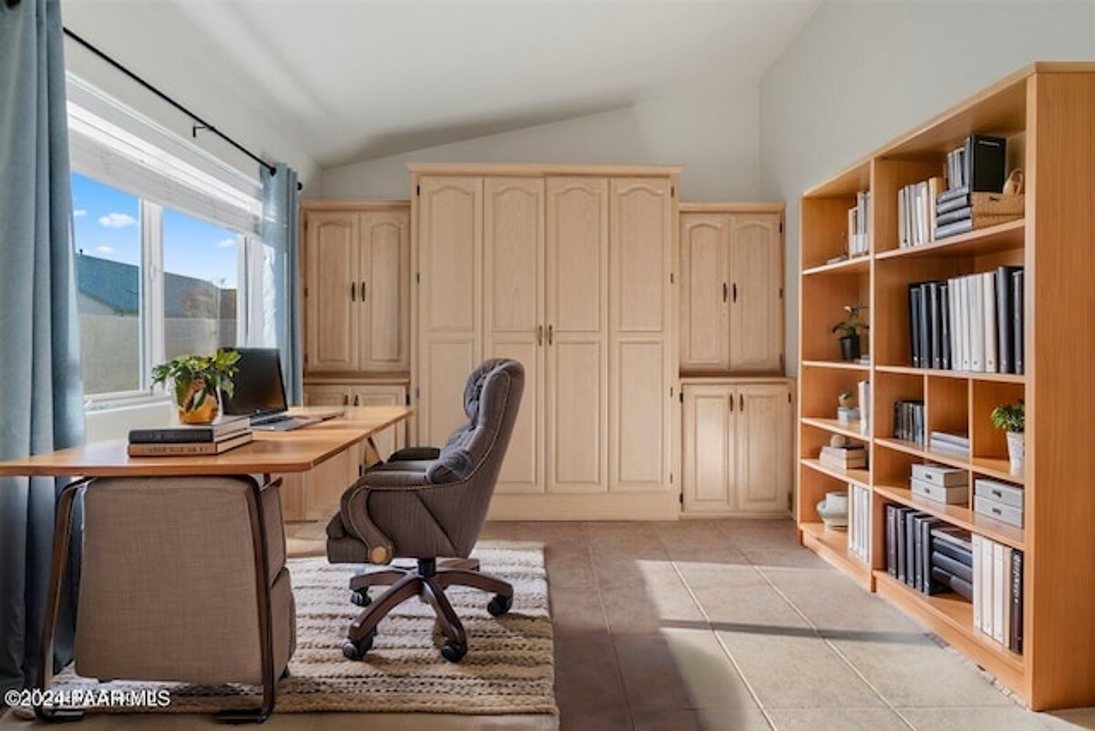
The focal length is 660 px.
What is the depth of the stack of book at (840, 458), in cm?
331.2
